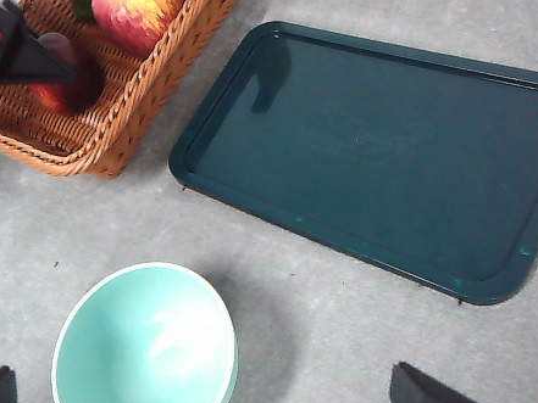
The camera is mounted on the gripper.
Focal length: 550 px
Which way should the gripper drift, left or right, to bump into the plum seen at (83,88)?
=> left
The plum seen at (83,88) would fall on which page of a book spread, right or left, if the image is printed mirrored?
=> right
